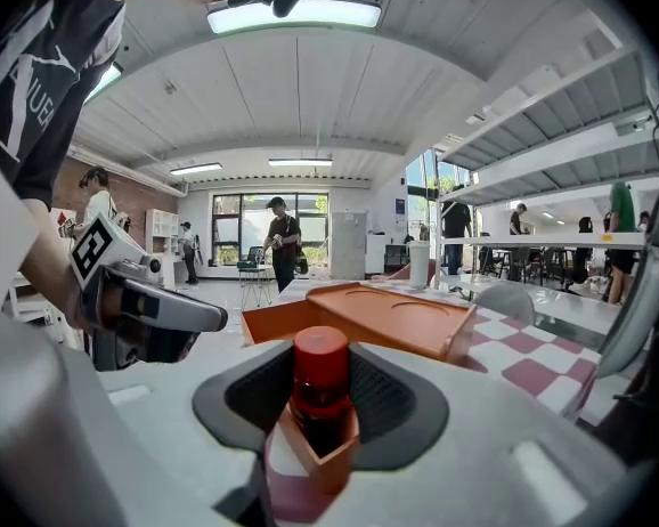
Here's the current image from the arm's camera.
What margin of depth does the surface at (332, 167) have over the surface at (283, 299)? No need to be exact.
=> About 11 ft.
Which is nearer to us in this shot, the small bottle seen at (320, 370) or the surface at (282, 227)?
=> The small bottle seen at (320, 370).
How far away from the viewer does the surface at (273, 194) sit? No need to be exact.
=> About 15 ft.
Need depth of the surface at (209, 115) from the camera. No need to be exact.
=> About 6 ft.
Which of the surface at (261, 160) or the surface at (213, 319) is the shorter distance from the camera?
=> The surface at (213, 319).
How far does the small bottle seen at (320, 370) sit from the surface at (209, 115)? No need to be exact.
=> About 11 ft.
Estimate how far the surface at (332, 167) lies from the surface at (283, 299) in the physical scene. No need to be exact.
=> About 13 ft.
